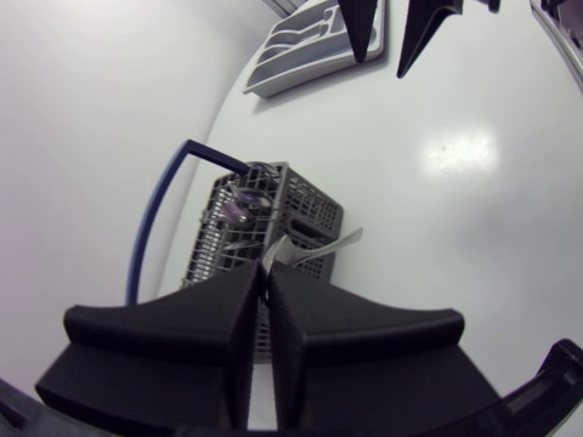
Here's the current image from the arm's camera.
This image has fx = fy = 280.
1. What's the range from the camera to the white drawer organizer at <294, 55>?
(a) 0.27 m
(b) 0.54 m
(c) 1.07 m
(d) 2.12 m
b
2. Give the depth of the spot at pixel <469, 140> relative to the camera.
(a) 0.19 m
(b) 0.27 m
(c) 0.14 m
b
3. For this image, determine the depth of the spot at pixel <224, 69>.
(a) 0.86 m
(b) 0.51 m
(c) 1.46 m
a
